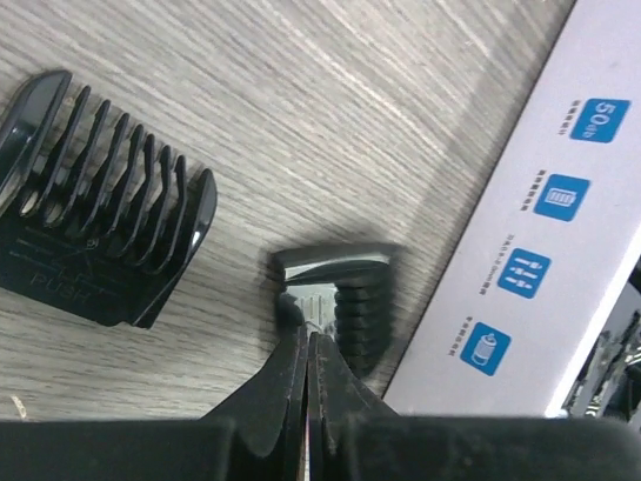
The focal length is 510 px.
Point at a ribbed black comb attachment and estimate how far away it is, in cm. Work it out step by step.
Pixel: (66, 226)
Endpoints: (31, 297), (137, 123)
Size in pixels = √((137 − 31)² + (297 − 123)²) = 204 px
Actual size ≈ 4.5 cm
Distance = focal length × actual size ÷ size in pixels = 510 × 4.5 ÷ 204 = 11.2 cm
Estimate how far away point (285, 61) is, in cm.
13.3
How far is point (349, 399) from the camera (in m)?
0.093
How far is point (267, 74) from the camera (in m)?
0.132
